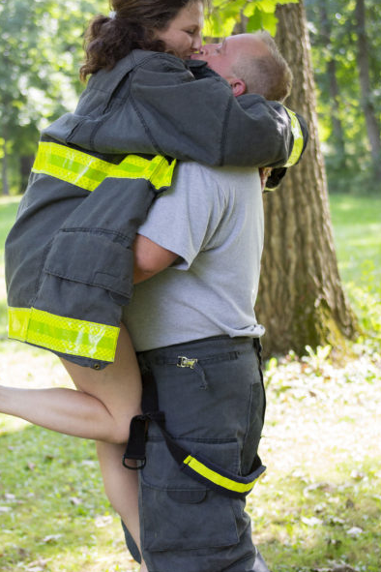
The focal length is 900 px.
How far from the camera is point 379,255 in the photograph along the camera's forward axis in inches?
551

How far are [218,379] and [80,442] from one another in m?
4.15

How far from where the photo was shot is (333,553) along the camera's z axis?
4.23 metres

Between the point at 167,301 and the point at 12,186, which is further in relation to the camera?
the point at 12,186

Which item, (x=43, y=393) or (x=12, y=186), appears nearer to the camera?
(x=43, y=393)

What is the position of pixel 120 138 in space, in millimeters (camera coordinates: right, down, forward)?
(-192, -402, 2463)

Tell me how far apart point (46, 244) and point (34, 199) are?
16 centimetres

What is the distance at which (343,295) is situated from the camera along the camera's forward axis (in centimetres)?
726

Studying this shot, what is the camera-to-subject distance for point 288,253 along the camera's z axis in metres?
6.90

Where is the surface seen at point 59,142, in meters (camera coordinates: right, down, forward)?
(-0.38, -0.41, 2.60)

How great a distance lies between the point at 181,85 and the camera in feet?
7.97

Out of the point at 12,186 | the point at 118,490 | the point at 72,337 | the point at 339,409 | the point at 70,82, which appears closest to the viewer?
the point at 72,337

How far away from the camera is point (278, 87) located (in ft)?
9.35

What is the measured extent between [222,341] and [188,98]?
0.71 meters

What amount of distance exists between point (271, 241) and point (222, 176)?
438 centimetres

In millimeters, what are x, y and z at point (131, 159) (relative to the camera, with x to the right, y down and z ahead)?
(-165, -351, 2497)

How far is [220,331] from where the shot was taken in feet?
8.69

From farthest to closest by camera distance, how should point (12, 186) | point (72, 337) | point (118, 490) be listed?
point (12, 186)
point (118, 490)
point (72, 337)

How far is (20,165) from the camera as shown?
43214 millimetres

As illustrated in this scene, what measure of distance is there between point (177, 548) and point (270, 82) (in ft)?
4.71

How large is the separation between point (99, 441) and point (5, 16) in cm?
3413

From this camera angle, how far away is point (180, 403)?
8.56 feet

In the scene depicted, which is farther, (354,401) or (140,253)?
(354,401)
